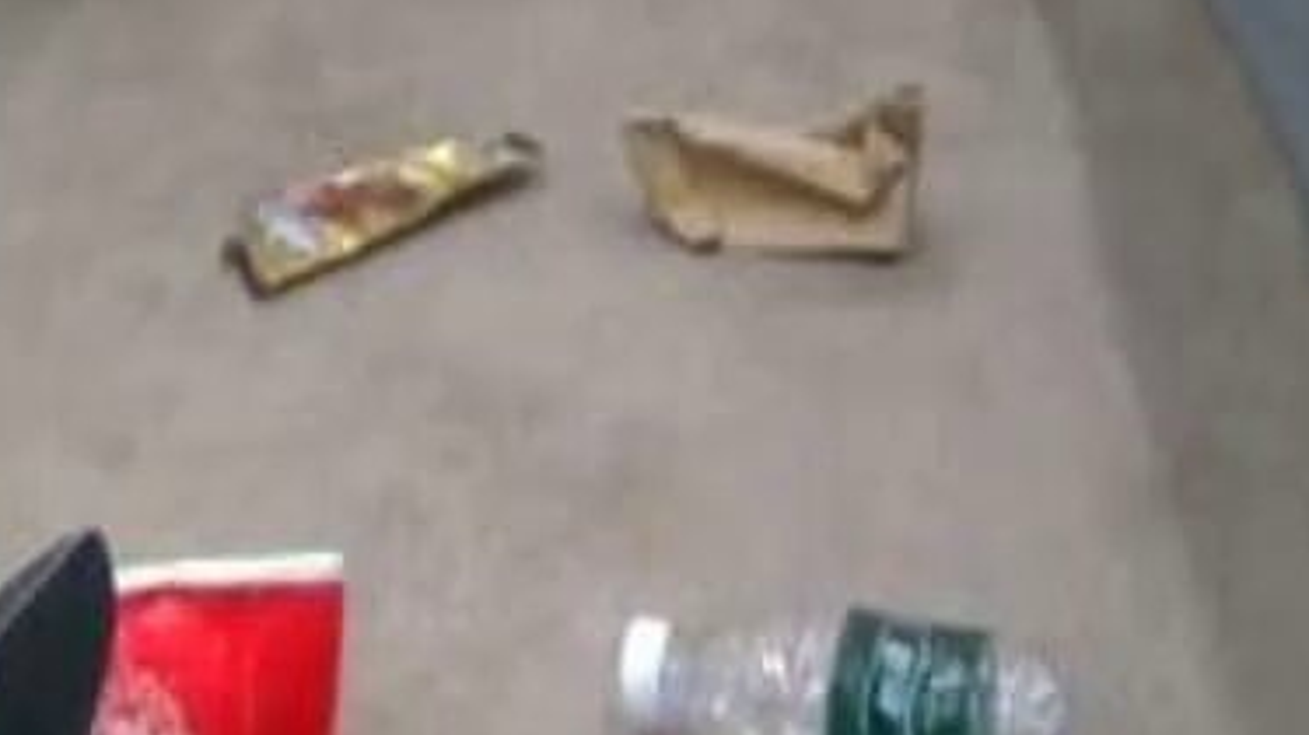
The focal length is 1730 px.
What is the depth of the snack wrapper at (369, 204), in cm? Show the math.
Real size ≈ 19.6 cm
Opposite edges: (234, 261), (525, 140)
Apparent size = √((525 - 234)² + (261 - 140)²) = 315 px
Distance from the camera = focal length × real size / apparent size = 1730 × 19.6 / 315 = 107.6 cm
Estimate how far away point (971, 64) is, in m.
1.237
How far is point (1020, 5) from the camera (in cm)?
131.8
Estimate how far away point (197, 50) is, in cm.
132.1
